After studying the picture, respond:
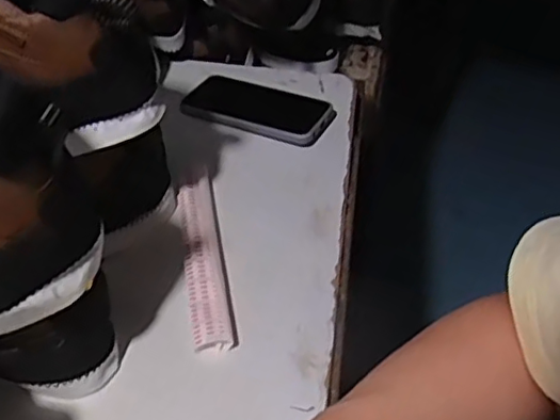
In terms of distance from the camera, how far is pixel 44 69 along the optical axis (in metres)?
0.454

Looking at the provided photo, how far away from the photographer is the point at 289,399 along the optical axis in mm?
468

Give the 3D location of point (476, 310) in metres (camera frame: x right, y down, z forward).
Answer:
(0.117, 0.060, 0.388)

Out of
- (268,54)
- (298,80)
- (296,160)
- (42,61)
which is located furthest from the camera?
(268,54)

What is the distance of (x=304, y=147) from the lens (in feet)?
2.283

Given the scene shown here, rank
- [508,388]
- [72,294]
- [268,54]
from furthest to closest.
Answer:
[268,54], [72,294], [508,388]

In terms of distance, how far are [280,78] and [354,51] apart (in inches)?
9.78

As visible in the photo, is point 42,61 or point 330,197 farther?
point 330,197

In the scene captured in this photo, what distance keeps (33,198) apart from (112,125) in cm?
15.4

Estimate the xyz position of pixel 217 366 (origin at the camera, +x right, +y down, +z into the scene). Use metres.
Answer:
(-0.046, 0.114, 0.485)

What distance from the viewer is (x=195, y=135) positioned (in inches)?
27.96

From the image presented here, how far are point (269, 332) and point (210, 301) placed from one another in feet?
0.170

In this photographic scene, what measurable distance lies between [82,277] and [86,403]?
0.338ft

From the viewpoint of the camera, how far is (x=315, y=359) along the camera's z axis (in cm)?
49.4

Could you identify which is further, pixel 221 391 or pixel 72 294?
pixel 221 391

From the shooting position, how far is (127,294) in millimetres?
516

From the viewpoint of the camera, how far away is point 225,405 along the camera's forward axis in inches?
18.32

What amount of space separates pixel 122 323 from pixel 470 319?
258 millimetres

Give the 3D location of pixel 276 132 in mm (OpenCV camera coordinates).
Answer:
(-3, -81, 693)

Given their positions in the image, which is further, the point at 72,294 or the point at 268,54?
the point at 268,54

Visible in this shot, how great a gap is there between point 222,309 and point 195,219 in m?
0.103

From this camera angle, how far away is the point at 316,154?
69.3cm

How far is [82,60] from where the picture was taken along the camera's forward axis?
1.510ft
